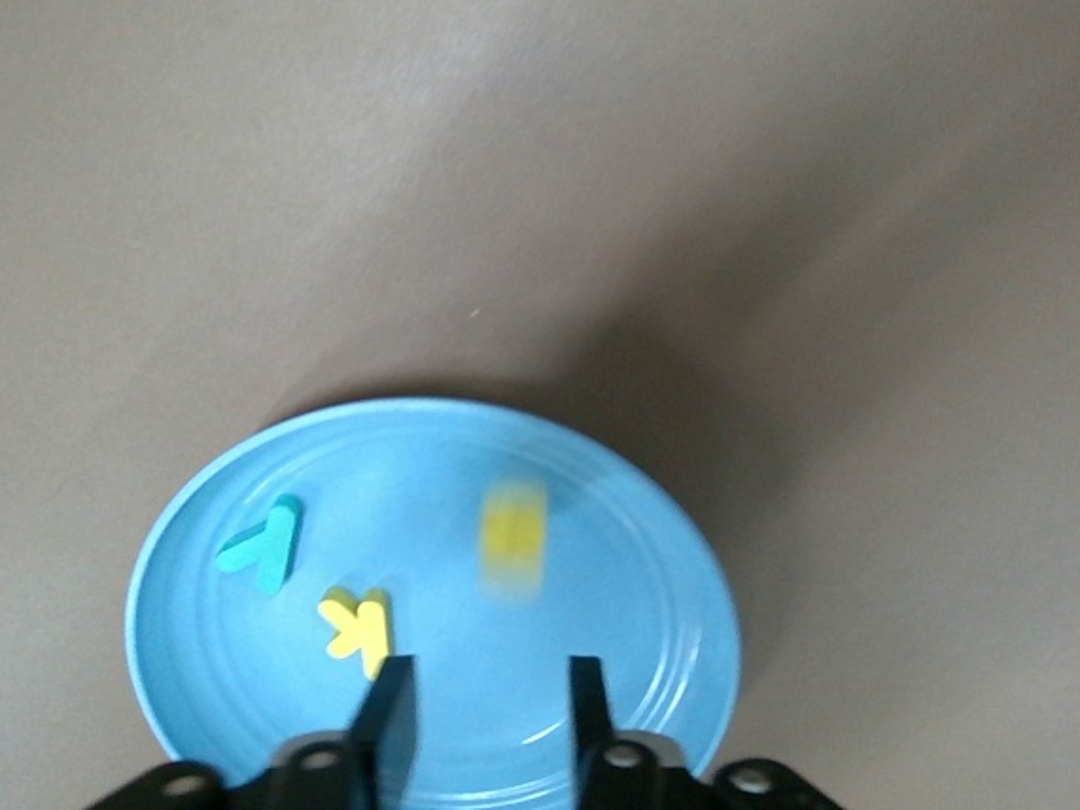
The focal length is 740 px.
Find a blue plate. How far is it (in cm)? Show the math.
Position in the image: (477, 536)
Edge pixels: (179, 496), (708, 761)
Apparent size = √((708 − 179)² + (761 − 496)²) = 592 px
True size ≈ 19.1 cm
Distance = focal length × true size ÷ apparent size = 740 × 19.1 ÷ 592 = 23.9 cm
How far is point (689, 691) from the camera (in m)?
0.25
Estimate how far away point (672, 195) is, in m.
0.21
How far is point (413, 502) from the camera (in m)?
0.23
